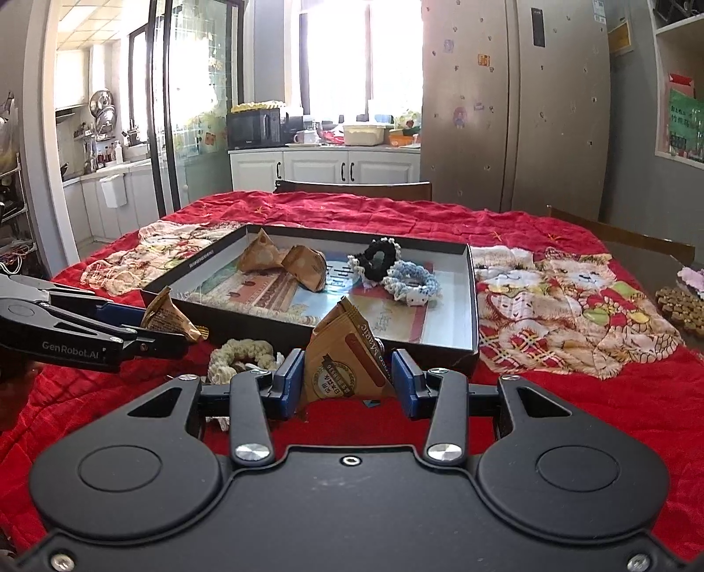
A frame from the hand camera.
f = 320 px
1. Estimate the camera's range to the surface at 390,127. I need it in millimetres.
Approx. 1990 millimetres.
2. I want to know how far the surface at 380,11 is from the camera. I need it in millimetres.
Approx. 1768 millimetres.
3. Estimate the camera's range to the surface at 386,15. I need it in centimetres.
Approx. 176.8 centimetres.
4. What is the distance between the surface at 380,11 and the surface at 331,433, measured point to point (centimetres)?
Approx. 255.1 centimetres.
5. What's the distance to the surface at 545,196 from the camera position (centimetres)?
Approx. 127.6 centimetres.
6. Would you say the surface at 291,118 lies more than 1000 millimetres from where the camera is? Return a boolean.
True
